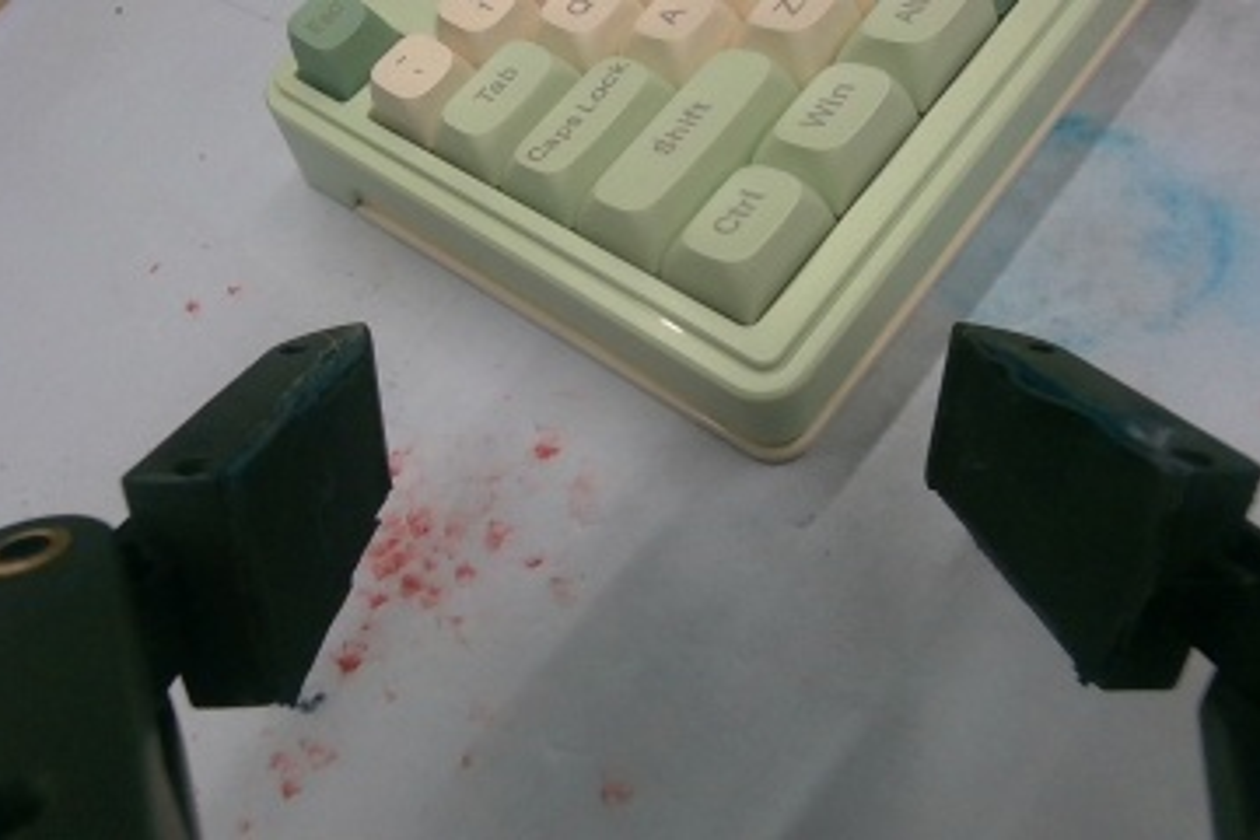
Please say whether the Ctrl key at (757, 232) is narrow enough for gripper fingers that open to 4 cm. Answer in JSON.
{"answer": true}
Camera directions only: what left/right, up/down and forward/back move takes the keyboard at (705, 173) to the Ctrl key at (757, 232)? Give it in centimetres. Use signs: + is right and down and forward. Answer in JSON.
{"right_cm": 0.7, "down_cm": 1.2, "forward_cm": -0.9}
